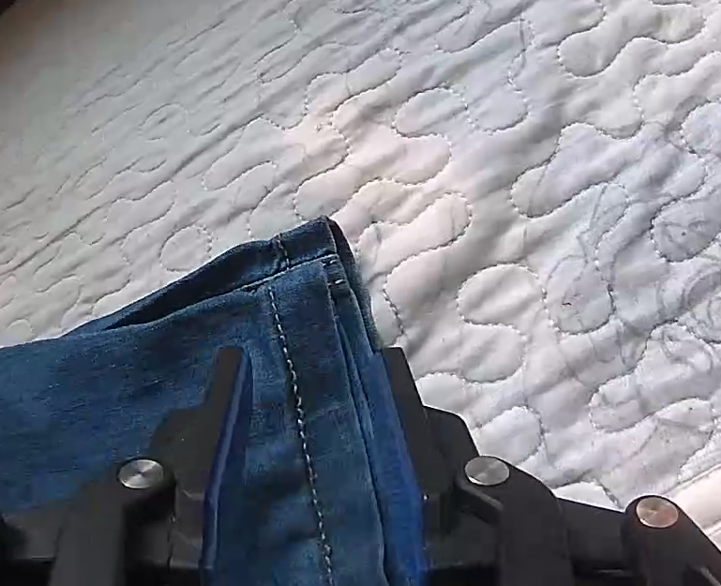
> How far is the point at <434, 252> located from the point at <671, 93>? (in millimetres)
87 millimeters.
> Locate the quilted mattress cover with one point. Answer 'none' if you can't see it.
<569, 95>
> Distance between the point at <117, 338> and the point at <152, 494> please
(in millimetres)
105 millimeters.
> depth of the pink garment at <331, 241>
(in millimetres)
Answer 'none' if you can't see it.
none
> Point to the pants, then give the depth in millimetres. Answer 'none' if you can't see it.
<288, 507>, 146 millimeters
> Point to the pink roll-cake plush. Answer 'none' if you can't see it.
none
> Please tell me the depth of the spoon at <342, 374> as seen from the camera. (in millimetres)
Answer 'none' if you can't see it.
none
